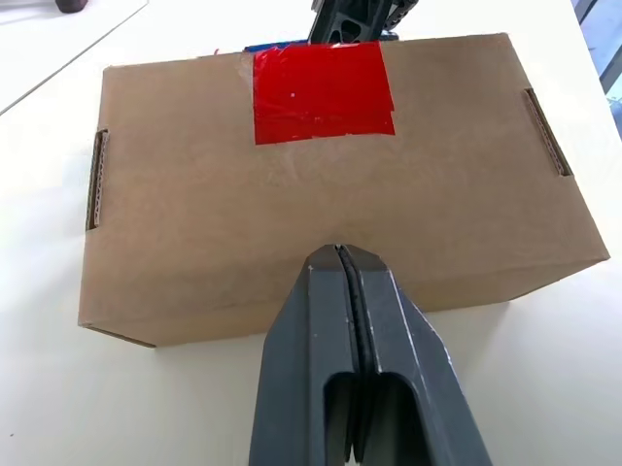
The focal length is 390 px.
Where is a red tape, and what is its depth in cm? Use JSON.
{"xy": [314, 91], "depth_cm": 11.9}
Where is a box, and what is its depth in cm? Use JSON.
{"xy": [210, 209], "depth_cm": 10.9}
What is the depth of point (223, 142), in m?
0.12
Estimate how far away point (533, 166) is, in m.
0.12
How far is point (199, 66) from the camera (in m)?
0.13
